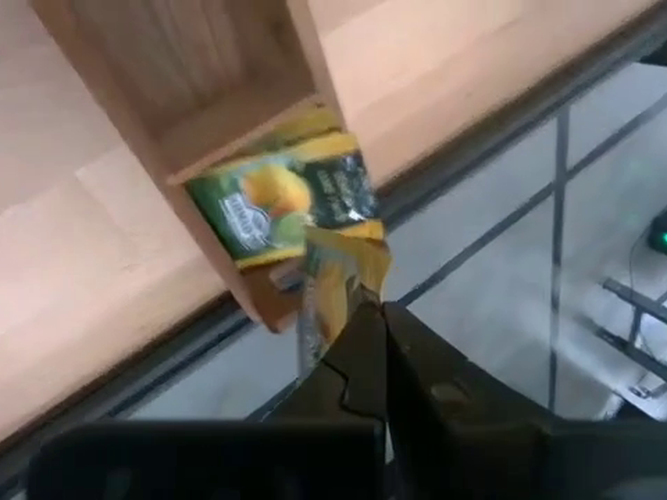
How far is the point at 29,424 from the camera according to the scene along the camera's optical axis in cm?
23.4

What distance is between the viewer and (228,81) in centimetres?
19.7

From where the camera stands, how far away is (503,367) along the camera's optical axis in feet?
8.474

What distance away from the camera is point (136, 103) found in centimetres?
18.1

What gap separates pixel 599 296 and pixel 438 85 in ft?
9.982

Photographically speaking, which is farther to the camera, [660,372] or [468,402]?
[660,372]

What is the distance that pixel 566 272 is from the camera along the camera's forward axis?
2.429m

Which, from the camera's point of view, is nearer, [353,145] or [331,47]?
[353,145]

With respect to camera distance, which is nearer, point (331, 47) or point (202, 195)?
point (202, 195)

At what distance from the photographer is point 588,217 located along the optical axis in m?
2.282

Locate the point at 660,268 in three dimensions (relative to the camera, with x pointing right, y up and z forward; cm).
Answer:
(208.6, -11.9, 288.1)

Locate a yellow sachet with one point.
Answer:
[336, 278]

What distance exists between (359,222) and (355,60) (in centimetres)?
9.1

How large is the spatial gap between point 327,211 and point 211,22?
0.298 ft

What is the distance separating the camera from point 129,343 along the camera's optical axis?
243mm

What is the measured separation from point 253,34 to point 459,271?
1789 mm

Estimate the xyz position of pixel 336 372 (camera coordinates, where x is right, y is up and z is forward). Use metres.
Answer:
(0.000, -0.019, 0.069)

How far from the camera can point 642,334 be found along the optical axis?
2.921 metres
